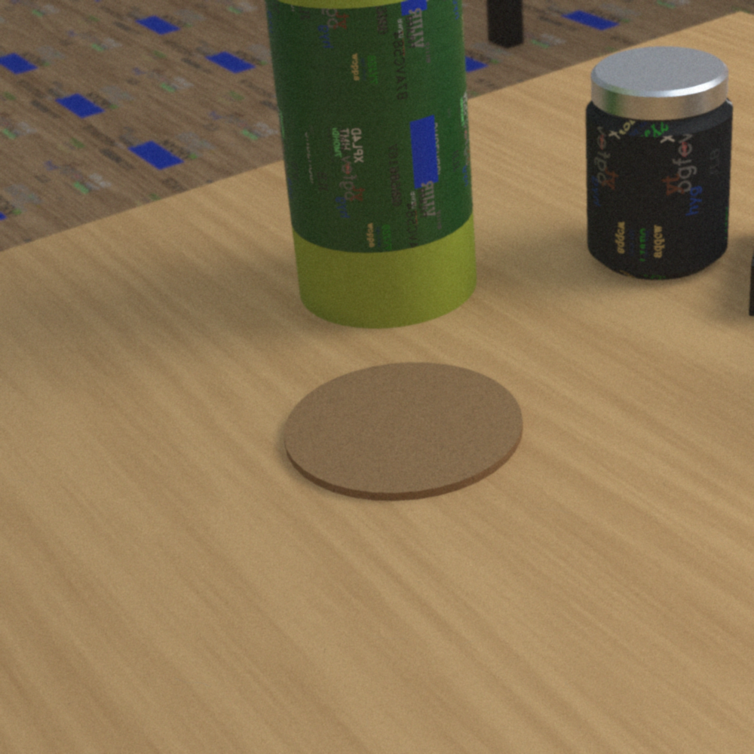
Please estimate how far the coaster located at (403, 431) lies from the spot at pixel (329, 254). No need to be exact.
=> distance from the coaster located at (403, 431) to the spot at pixel (329, 254) is roughly 11 cm
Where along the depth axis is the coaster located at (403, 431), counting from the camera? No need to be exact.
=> The range from the camera to the coaster located at (403, 431) is 65 cm.
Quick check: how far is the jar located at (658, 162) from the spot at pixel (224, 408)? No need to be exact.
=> The spot at pixel (224, 408) lies at a distance from the jar located at (658, 162) of about 23 cm.
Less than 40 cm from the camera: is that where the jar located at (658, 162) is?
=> No
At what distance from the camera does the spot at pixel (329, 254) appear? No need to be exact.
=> From the viewpoint of this photo, the spot at pixel (329, 254) is 73 cm away.
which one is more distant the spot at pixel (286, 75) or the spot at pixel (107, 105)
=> Of the spot at pixel (286, 75) and the spot at pixel (107, 105), the one sitting further away is the spot at pixel (107, 105).
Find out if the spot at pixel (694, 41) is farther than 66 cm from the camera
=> Yes
